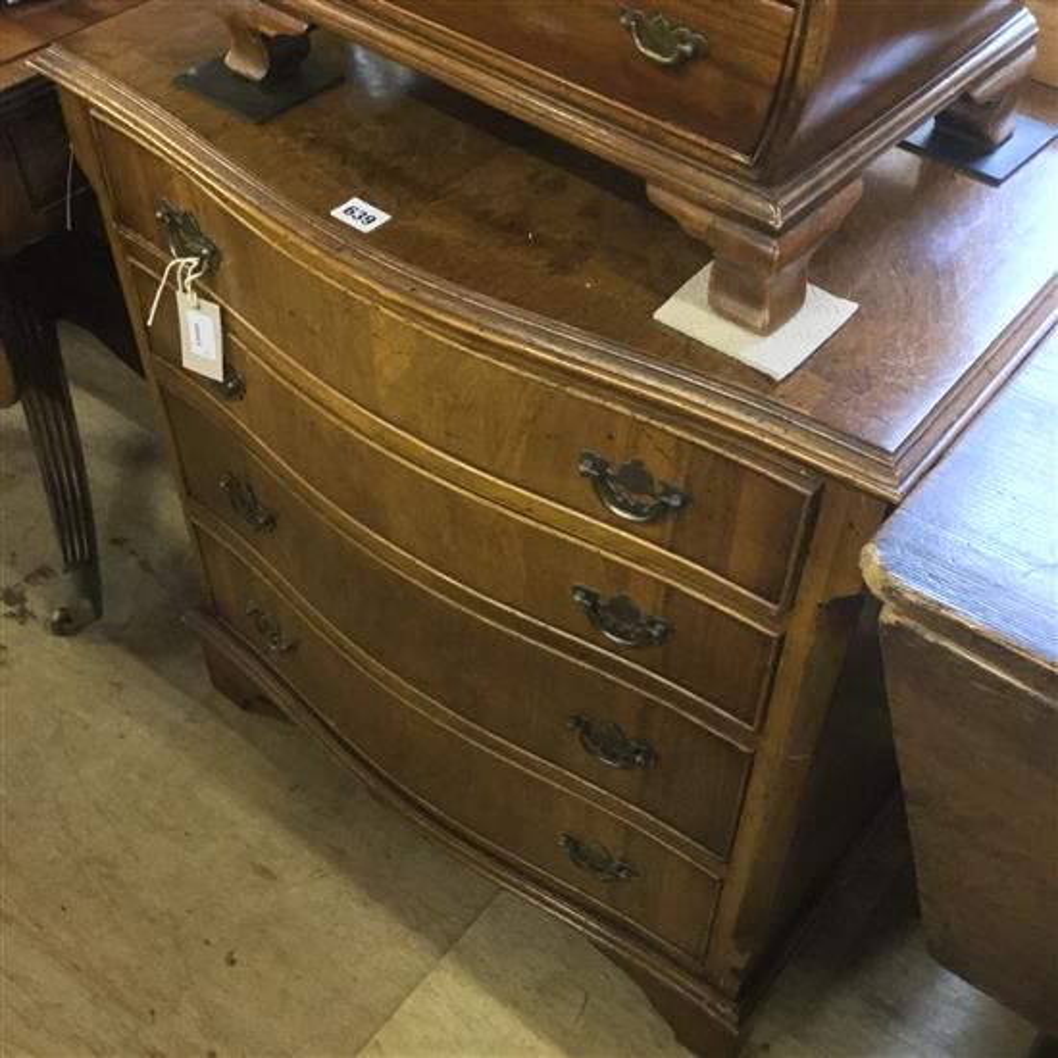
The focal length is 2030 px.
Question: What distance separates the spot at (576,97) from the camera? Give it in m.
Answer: Roughly 1.49 metres from the viewpoint.

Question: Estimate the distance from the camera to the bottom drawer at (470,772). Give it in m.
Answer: Around 1.95 metres.

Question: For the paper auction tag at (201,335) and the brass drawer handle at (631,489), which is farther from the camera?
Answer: I'd go with the paper auction tag.

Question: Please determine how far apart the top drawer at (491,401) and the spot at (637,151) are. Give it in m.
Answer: It comes to 0.23 metres.

